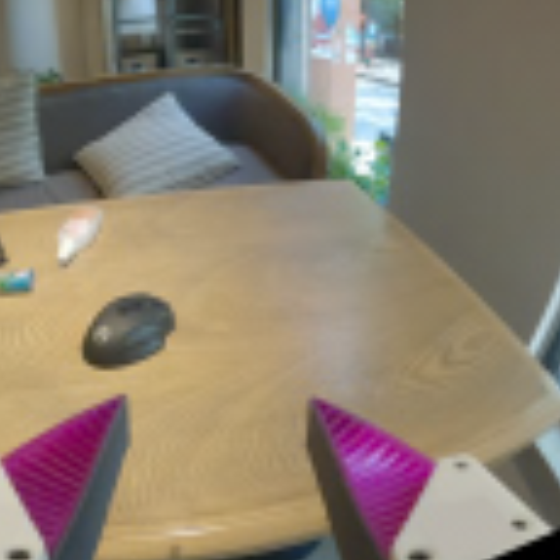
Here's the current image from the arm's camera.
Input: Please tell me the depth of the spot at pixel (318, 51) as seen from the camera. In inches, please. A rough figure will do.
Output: 78
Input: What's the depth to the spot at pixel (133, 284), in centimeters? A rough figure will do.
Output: 56
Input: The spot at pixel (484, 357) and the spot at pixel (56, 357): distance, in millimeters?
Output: 505
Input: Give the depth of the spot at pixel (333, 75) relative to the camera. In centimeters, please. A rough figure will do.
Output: 192
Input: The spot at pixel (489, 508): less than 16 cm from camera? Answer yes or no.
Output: yes
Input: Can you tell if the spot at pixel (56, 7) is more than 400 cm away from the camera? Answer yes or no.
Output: no
